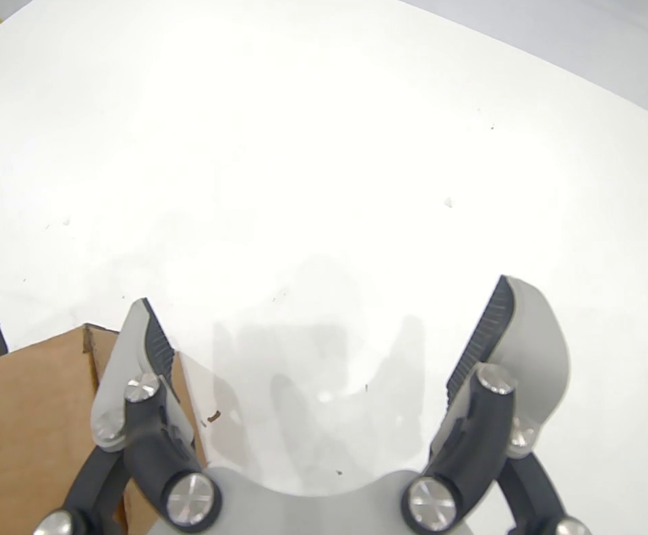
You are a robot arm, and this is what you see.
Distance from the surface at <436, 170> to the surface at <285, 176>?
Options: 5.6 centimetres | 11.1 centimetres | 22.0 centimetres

11.1 centimetres

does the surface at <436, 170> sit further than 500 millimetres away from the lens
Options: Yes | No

No

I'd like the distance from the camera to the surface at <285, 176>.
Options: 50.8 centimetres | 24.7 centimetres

24.7 centimetres

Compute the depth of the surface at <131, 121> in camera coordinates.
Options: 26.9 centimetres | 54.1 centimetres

26.9 centimetres

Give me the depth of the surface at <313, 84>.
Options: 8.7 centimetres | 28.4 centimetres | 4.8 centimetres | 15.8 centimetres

28.4 centimetres

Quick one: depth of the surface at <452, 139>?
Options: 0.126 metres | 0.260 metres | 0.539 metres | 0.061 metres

0.260 metres

